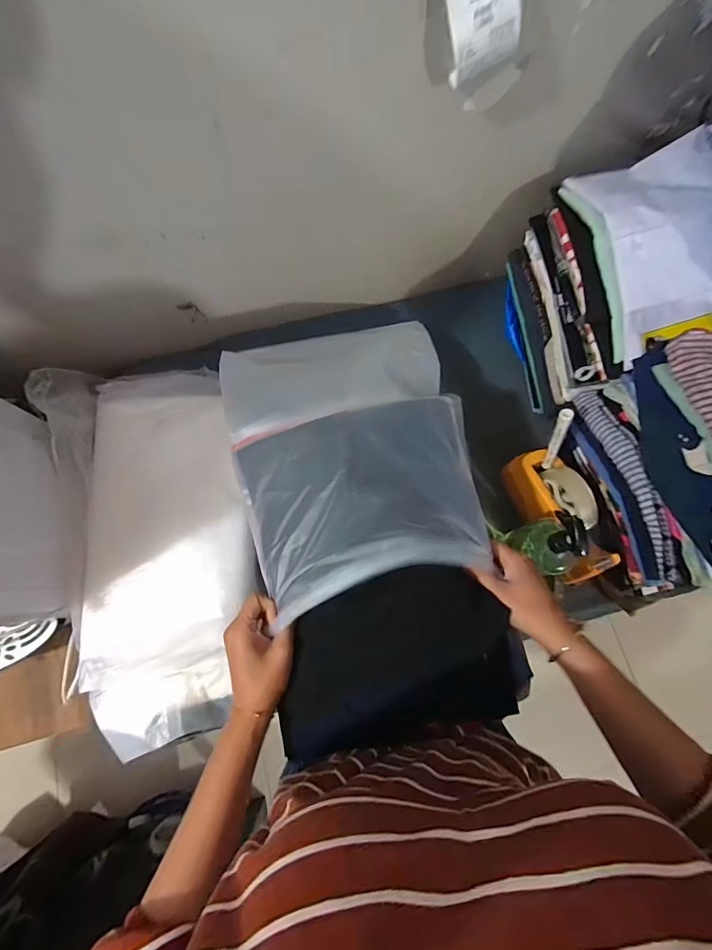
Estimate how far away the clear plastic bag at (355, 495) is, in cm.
48.1
